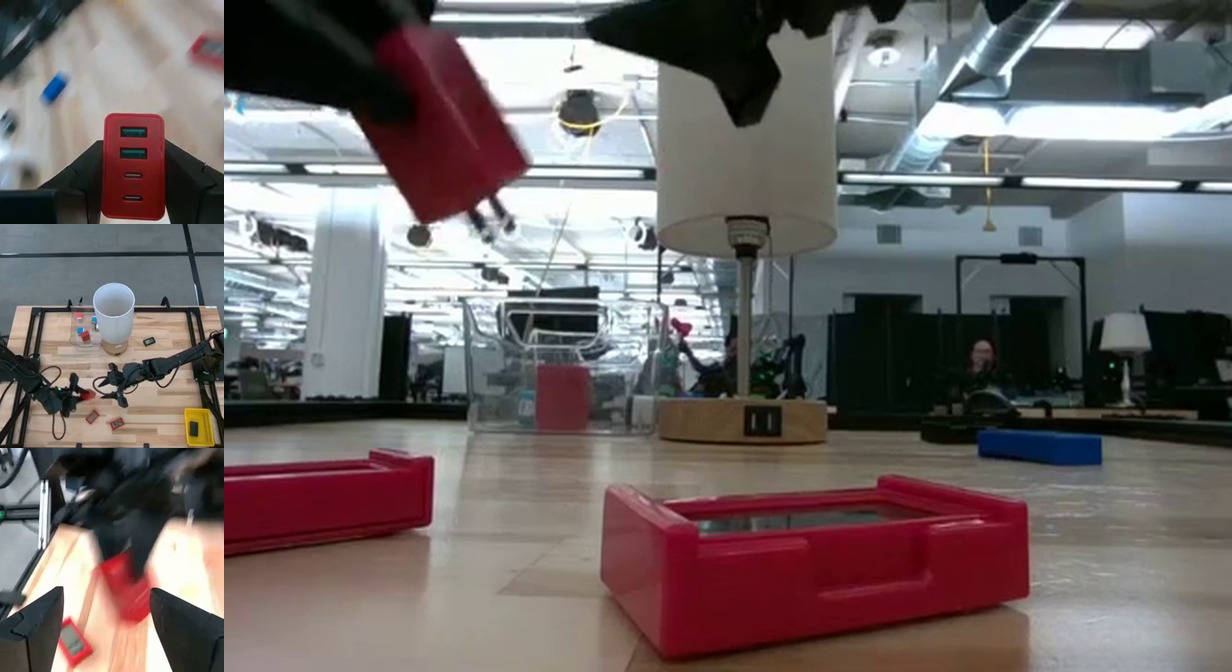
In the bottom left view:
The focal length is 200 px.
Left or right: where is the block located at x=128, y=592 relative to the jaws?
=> right
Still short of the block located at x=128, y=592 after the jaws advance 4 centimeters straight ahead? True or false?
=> true
